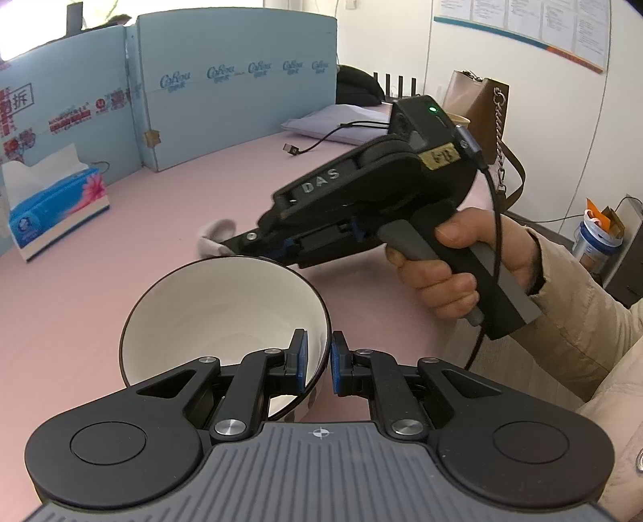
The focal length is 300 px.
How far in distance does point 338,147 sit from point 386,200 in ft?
1.29

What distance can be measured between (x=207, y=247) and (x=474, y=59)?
2076mm

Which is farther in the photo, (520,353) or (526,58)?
(526,58)

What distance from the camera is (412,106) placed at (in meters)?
0.19

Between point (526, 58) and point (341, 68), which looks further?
point (526, 58)

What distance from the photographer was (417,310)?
0.23 meters

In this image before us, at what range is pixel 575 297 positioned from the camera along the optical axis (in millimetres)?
176

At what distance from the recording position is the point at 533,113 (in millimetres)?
1370

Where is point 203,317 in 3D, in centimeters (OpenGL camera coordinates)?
(-7.1, -2.9, -17.1)

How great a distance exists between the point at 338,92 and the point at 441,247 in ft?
2.78

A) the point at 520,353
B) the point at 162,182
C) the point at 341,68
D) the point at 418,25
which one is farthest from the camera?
the point at 418,25

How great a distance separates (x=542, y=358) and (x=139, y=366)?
0.30m

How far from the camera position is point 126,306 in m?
0.22

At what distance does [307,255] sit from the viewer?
233 mm

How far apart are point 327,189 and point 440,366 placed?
0.360 feet

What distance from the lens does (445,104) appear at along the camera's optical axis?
573mm

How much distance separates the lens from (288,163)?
18.10 inches

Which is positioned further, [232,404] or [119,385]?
[119,385]

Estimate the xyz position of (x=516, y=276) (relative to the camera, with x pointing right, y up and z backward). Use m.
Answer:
(0.146, -0.005, -0.191)

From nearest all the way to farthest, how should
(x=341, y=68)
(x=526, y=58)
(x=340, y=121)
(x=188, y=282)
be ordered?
(x=188, y=282) → (x=340, y=121) → (x=341, y=68) → (x=526, y=58)

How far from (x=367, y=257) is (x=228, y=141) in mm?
403

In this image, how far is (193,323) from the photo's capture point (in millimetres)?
167

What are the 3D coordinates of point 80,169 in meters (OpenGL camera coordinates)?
(-0.371, 0.156, -0.335)
